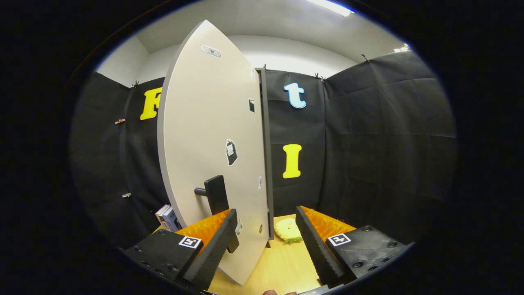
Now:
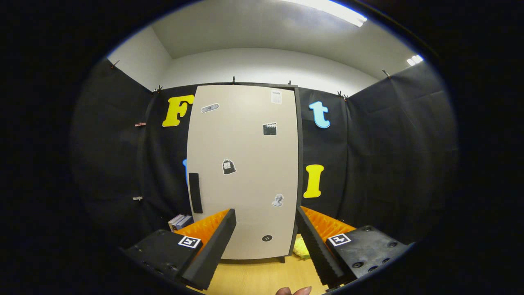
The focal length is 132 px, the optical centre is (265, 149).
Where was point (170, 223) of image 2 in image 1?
[157, 214]
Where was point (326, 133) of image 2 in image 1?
[302, 113]
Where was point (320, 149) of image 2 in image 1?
[296, 129]
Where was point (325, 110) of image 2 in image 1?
[301, 90]
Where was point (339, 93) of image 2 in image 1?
[316, 75]
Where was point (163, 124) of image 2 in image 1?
[141, 118]
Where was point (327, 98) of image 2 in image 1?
[303, 79]
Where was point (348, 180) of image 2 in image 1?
[328, 159]
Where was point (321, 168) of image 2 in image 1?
[298, 147]
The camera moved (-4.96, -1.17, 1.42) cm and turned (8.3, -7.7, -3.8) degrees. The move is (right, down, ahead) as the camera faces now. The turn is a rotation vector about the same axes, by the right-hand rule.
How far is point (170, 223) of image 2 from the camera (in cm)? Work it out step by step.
Match in image 1: (157, 214)
Lens distortion: too large to triangulate
Estimated depth: about 42.7 cm
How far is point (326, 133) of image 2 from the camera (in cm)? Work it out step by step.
Match in image 1: (302, 113)
Lens distortion: too large to triangulate
Estimated depth: about 108.0 cm
